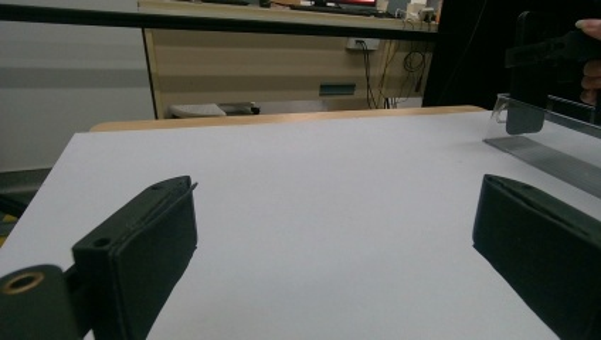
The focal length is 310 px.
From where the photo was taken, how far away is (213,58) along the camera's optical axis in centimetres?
137.1

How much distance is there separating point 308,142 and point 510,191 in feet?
1.115

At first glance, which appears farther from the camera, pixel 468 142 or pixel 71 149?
pixel 468 142

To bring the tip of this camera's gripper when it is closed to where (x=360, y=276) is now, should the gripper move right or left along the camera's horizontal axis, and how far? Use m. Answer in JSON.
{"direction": "right", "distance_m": 0.033}

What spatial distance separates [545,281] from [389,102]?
1830mm

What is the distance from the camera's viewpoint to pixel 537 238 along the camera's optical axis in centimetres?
7.6

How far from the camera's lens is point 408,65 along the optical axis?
5.670 feet

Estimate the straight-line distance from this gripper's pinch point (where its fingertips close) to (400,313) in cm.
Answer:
12.8

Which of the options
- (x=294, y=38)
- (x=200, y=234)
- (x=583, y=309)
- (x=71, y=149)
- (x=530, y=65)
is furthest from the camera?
(x=294, y=38)

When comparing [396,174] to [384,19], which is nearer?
[396,174]

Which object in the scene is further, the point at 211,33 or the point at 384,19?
the point at 384,19

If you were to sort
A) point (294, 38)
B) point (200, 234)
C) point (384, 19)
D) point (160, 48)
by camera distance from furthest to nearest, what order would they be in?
1. point (384, 19)
2. point (294, 38)
3. point (160, 48)
4. point (200, 234)

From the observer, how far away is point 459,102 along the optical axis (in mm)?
1500

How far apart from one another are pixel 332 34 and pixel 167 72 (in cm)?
72.5

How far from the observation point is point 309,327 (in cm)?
18.1

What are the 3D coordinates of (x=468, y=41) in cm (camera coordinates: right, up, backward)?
(75.7, 58.3, -138.3)

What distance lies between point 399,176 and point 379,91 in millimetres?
1505

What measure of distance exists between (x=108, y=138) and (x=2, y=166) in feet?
4.289

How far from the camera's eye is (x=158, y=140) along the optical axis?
1.271ft

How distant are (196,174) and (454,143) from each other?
367 mm

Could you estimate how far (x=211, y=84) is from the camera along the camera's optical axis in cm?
142.4

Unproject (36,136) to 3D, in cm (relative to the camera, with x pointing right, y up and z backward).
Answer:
(-107.7, 13.7, -123.9)

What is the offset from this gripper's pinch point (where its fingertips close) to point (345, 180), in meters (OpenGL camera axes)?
(0.038, -0.004, -0.224)

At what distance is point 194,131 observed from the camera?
0.424 m

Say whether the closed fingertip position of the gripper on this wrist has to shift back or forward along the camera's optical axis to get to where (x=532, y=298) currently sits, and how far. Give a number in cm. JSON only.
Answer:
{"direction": "back", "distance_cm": 3.4}

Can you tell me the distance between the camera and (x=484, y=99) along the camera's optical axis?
1438mm

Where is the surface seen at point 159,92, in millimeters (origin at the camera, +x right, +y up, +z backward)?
(-629, 344, -1359)
